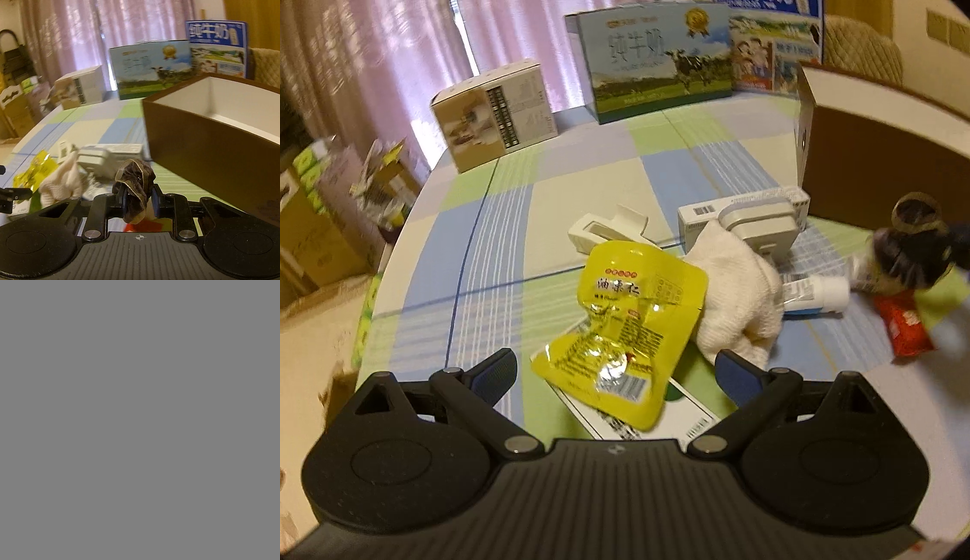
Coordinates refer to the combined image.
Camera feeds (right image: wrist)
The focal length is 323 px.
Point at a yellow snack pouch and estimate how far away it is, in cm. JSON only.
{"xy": [625, 327], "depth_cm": 18.1}
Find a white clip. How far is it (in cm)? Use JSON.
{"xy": [607, 226], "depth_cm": 28.1}
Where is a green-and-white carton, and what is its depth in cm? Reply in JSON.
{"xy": [681, 420], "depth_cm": 15.6}
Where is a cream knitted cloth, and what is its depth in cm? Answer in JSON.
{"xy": [733, 293], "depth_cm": 17.6}
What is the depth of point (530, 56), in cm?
113.1
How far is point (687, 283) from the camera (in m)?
0.20
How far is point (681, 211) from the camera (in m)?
0.27
